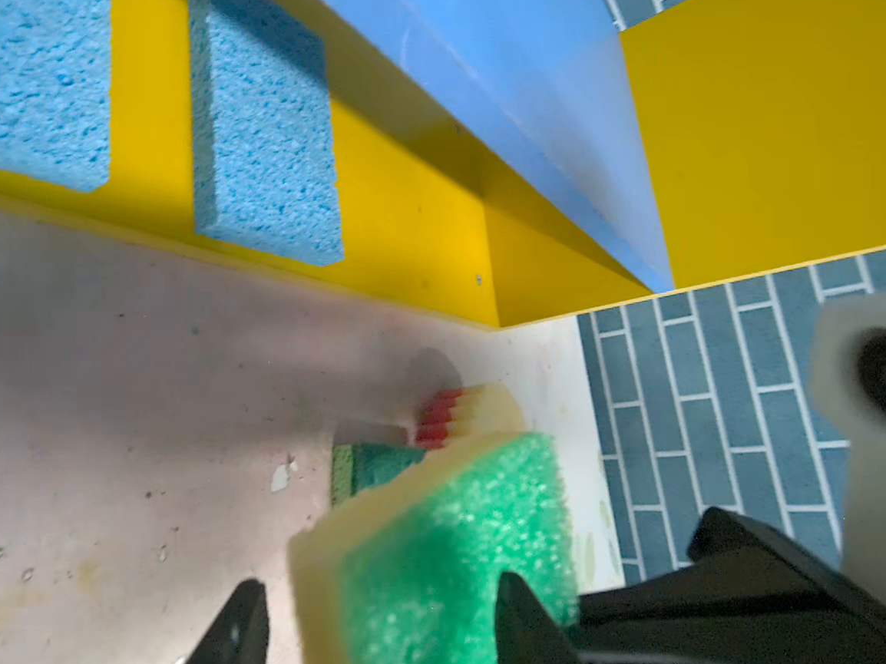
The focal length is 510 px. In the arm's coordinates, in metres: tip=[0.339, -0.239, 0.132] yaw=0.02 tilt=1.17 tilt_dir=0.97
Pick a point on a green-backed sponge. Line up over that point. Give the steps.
Green-backed sponge: at (398, 565)
Where the gripper would land: (371, 599)
Offset right in the image: about -0.010 m, ignoring height (the point only appears right of the landing spot because of the viewpoint)
Offset up in the image: about 0.006 m
Image right, in the arm's axes = (cos(yaw), sin(yaw)) = (cos(0.02), sin(0.02)) = (1.000, 0.020)
Image up, in the arm's axes = (-sin(yaw), cos(yaw)) = (-0.020, 1.000)
Move = offset right * image right + offset up * image up = -0.010 * (1.000, 0.020) + 0.006 * (-0.020, 1.000) = (-0.010, 0.006) m
Target = tip + move = (0.339, -0.239) + (-0.010, 0.006) = (0.329, -0.233) m
Distance to move = sqrt((-0.010)^2 + 0.006^2) = 0.012 m
Lined up already (within 0.02 m)? 0.012 < 0.02, so yes
